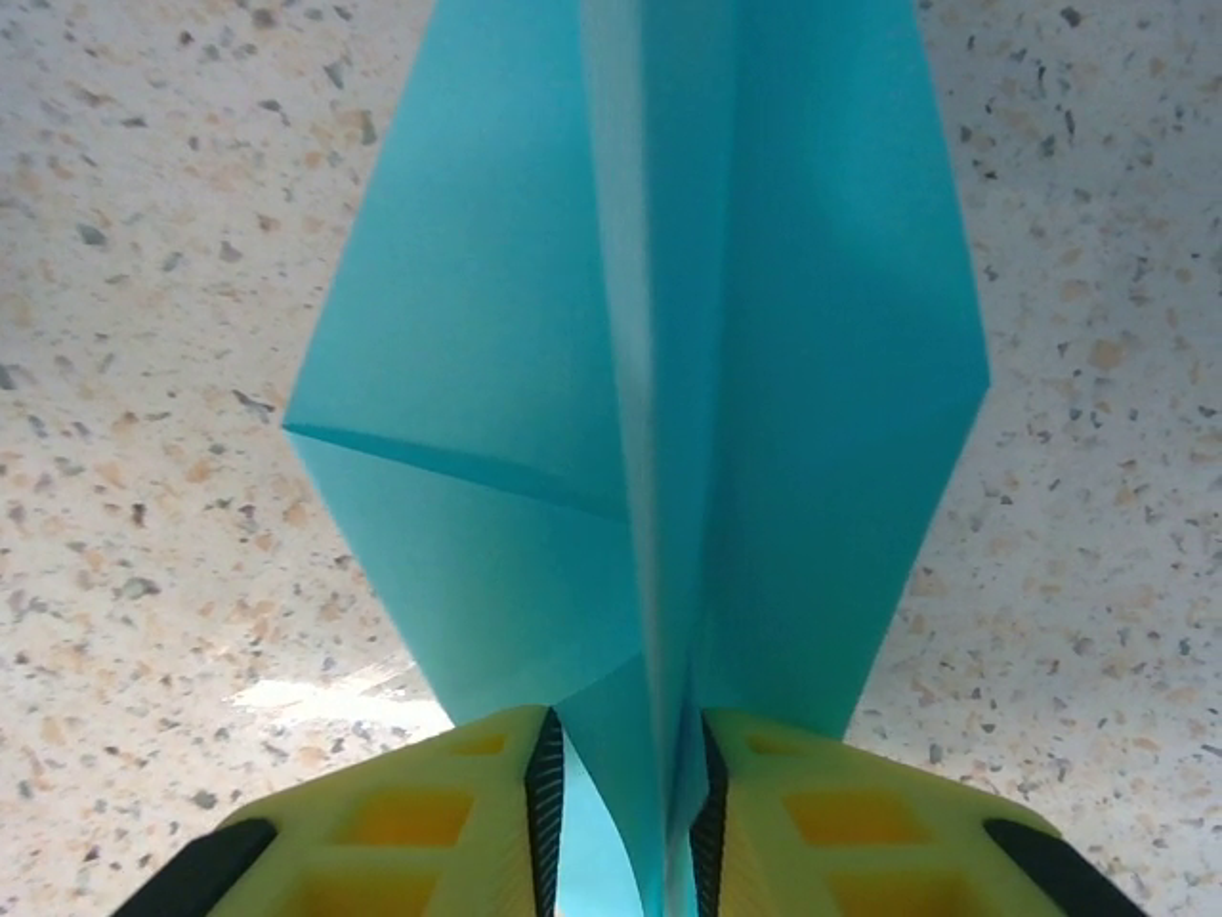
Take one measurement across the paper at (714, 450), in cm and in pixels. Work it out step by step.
Real size ~ 9.3 cm
Endpoints: (325, 310), (925, 527)
Size in pixels = sqrt((925 - 325)**2 + (527 - 310)**2) = 638 px
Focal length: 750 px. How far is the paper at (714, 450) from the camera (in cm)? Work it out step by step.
Depth = focal length * real size / size in pixels = 750 * 9.3 / 638 = 10.9 cm
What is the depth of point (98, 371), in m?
0.11
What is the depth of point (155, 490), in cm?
11.5
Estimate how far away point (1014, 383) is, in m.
0.11
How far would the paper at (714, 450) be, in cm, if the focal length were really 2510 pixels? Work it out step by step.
Depth = focal length * real size / size in pixels = 2510 * 9.3 / 638 = 36.6 cm
